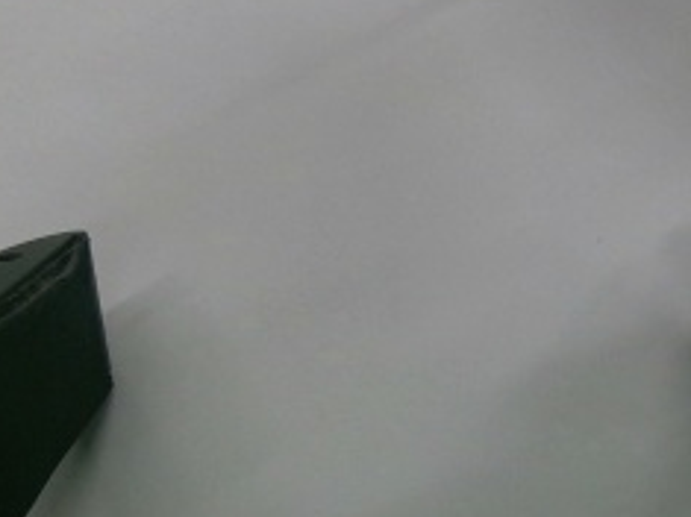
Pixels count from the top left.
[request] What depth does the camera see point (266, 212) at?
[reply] approximately 11.1cm
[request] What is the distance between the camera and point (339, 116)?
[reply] approximately 11.8cm
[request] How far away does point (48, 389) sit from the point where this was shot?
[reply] approximately 7.4cm
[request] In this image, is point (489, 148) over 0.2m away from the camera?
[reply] nope
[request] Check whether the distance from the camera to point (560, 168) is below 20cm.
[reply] yep
